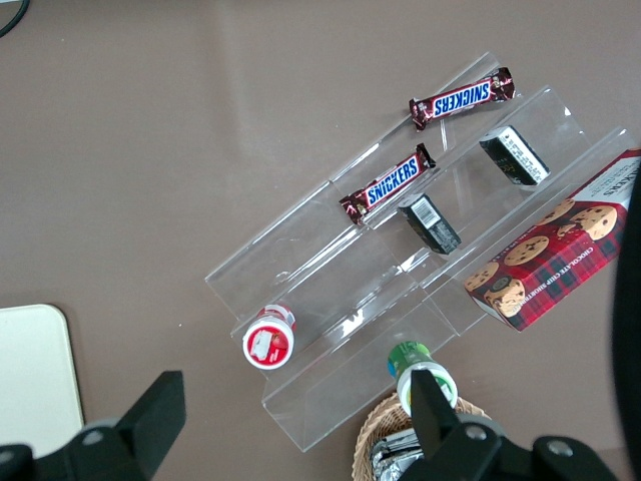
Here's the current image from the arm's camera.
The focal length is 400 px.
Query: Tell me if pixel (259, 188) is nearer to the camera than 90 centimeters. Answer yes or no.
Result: yes
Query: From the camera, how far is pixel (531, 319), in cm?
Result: Looks like 35.7 centimeters.
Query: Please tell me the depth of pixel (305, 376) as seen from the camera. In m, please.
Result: Maybe 0.502 meters.
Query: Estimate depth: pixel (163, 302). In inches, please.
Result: Somewhere near 23.2 inches.
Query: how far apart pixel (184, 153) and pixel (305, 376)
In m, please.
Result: Roughly 0.353 meters in a straight line.
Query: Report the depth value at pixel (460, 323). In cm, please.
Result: Close to 48.6 centimeters.
